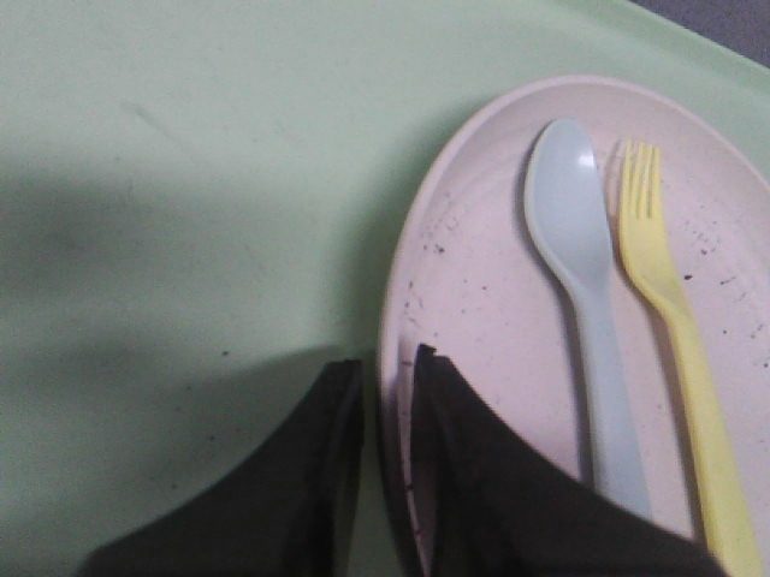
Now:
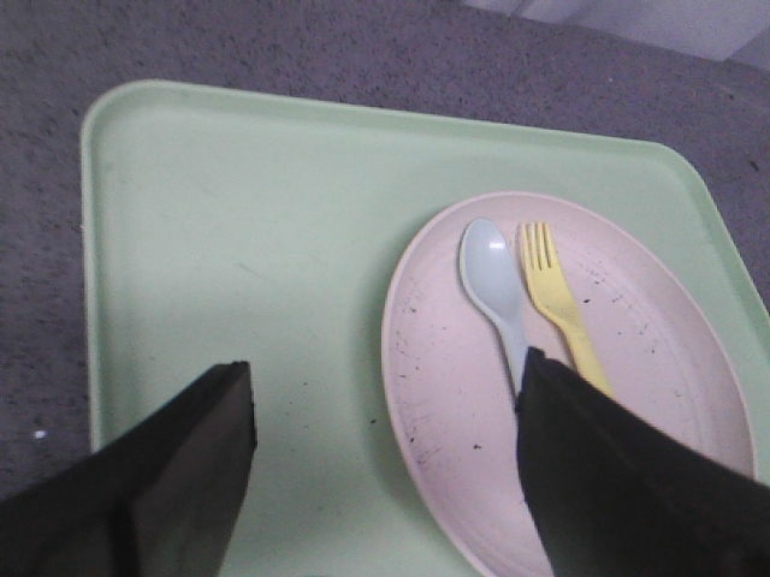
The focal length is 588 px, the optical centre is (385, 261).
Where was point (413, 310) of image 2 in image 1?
[440, 250]
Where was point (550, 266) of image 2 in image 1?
[650, 215]
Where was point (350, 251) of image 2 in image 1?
[348, 130]
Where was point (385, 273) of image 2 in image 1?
[401, 179]
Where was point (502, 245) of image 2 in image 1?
[593, 167]
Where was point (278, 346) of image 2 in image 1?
[186, 276]
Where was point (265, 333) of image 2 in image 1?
[163, 247]
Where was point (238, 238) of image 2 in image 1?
[141, 60]
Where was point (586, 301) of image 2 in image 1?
[687, 277]
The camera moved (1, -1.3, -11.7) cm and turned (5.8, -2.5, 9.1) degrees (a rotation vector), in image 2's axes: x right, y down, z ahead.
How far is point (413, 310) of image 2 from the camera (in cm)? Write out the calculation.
Same point in image 1: (440, 250)
Lens distortion: small
Corrected for the turn = (440, 250) rotated by (-5.8, 2.5, -9.1) degrees = (468, 299)
Shift in x = 468 − 413 = 55 px
Pixels from centre = 468 − 385 = 83 px
Depth = (focal length × move right − pixels from centre × move ahead) ÷ shift = (588 × 1 − 83 × (-11.7)) ÷ 55 = (588 − (-971.1)) ÷ 55 = 1559.1 ÷ 55 = 28.3 cm
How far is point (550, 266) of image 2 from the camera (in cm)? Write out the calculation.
Same point in image 1: (650, 215)
Lens distortion: small
Corrected for the turn = (650, 215) rotated by (-5.8, 2.5, -9.1) degrees = (673, 230)
Shift in x = 673 − 550 = 123 px
Pixels from centre = 673 − 385 = 288 px
Depth = (focal length × move right − pixels from centre × move ahead) ÷ shift = (588 × 1 − 288 × (-11.7)) ÷ 123 = (588 − (-3369.6)) ÷ 123 = 3957.6 ÷ 123 = 32.2 cm
